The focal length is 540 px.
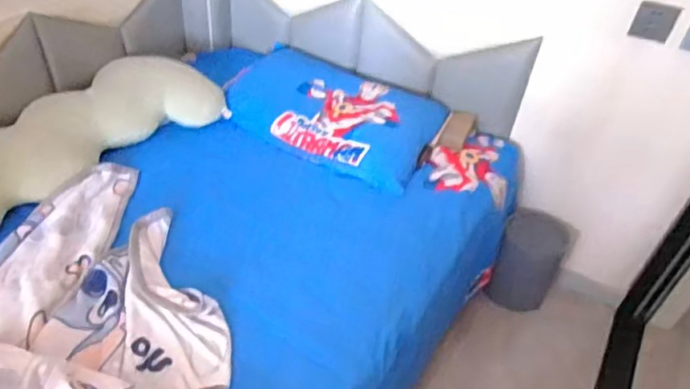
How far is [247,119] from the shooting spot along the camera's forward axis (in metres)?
1.45

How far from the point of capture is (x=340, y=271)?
1.16 metres

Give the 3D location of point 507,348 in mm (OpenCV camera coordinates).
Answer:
(415, 399, 1441)

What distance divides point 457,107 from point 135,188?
0.87 m

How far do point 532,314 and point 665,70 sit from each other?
2.256ft

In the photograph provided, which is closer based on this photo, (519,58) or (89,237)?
(89,237)

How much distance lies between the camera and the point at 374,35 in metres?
1.49

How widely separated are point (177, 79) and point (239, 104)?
176mm

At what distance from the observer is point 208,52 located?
1.65m

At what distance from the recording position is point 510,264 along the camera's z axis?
1.52 meters

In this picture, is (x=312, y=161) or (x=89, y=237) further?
(x=312, y=161)

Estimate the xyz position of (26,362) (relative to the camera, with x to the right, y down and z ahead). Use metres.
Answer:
(-0.516, 0.271, 0.825)

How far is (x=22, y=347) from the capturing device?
0.88 m

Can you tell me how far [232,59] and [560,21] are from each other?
902 millimetres

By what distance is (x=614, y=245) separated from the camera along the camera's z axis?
1472 mm

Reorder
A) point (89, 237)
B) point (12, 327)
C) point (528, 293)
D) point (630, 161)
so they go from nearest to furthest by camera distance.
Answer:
point (12, 327) → point (89, 237) → point (630, 161) → point (528, 293)

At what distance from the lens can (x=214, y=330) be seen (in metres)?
0.99

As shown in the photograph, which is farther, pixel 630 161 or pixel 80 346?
pixel 630 161

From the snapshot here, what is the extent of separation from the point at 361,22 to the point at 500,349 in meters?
0.94

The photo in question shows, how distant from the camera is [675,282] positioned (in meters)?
1.46

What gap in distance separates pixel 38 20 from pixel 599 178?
4.586 ft

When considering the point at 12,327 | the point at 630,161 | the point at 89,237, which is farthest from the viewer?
the point at 630,161

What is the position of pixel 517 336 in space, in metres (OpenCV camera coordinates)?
(0.448, 0.375, 1.472)
